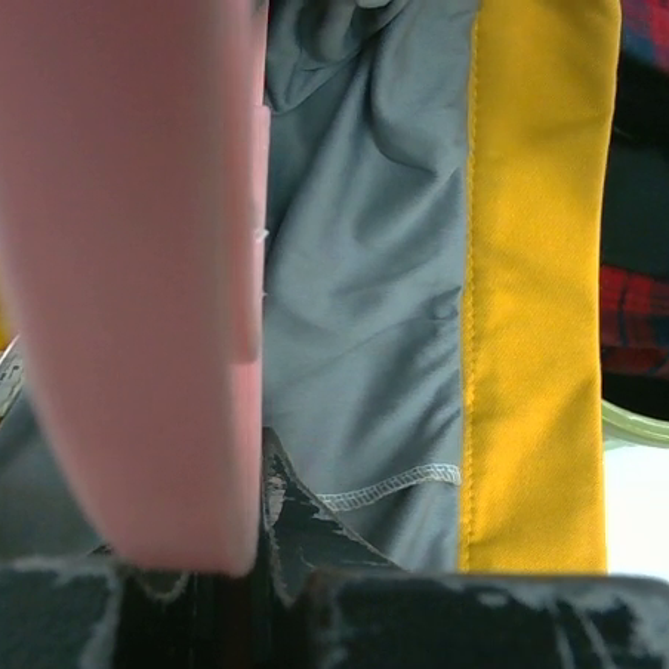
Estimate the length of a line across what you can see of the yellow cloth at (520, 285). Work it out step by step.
Actual span ≈ 3.9 cm
Endpoints: (464, 284), (596, 287)
Apparent span = √((596 − 464)² + (287 − 284)²) = 132 px
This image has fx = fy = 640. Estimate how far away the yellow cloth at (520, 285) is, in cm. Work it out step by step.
Depth = focal length × actual span ÷ apparent span = 640 × 3.9 ÷ 132 = 18.9 cm
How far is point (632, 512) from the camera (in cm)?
41.7
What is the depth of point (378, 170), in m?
0.21
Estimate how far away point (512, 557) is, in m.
0.19
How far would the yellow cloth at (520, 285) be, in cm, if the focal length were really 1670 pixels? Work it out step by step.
Depth = focal length × actual span ÷ apparent span = 1670 × 3.9 ÷ 132 = 49.3 cm
